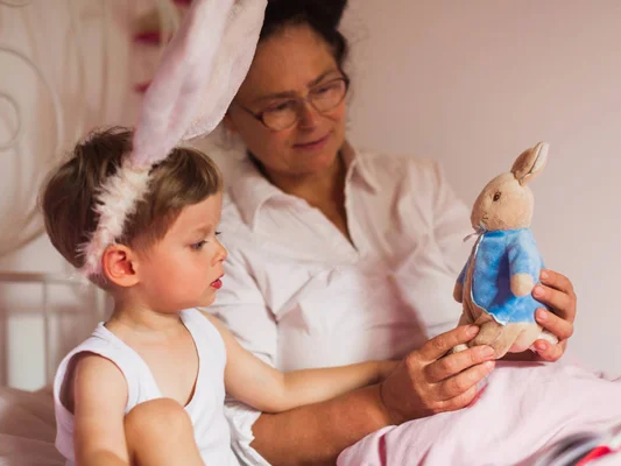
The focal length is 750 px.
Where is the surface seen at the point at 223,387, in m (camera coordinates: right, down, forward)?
(-0.14, 0.24, 1.18)

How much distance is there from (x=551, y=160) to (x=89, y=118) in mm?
1159

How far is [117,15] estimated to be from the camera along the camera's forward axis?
1933 millimetres

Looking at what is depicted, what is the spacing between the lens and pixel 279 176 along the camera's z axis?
1538mm

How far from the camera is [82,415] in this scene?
925 millimetres

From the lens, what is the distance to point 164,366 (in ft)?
3.51

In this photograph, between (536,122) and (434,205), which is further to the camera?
(536,122)

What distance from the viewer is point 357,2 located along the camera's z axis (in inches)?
81.6

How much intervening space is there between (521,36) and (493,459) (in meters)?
1.26

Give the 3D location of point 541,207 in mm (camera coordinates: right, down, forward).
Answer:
(587, -64, 1919)

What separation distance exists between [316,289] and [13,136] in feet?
2.62

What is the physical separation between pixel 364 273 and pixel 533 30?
2.90 feet

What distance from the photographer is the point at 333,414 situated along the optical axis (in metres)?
1.20

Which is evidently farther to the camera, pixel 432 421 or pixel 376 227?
pixel 376 227

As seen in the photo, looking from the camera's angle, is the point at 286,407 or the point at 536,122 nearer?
the point at 286,407

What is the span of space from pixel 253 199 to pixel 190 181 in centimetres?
44

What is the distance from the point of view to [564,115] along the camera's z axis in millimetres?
1872

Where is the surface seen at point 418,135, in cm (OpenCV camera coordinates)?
(30, -27, 206)

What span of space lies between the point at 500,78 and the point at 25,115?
3.86ft

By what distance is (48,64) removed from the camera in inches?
68.7

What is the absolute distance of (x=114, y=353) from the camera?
1.00 metres

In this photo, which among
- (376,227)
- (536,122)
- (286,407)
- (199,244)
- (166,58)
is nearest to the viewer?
(166,58)

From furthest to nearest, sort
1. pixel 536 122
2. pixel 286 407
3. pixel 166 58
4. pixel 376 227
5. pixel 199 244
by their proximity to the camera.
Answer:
pixel 536 122 > pixel 376 227 > pixel 286 407 > pixel 199 244 > pixel 166 58
